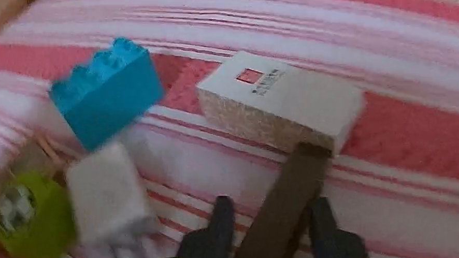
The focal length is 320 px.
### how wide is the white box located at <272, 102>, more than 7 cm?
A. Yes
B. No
B

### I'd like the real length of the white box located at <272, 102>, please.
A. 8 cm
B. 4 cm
A

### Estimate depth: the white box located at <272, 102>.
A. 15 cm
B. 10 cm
A

